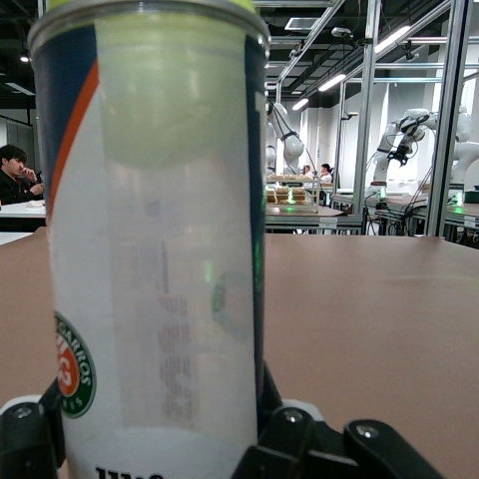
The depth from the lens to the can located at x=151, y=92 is 0.089 metres.
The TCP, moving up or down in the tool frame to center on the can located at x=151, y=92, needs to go 0.103 metres up.
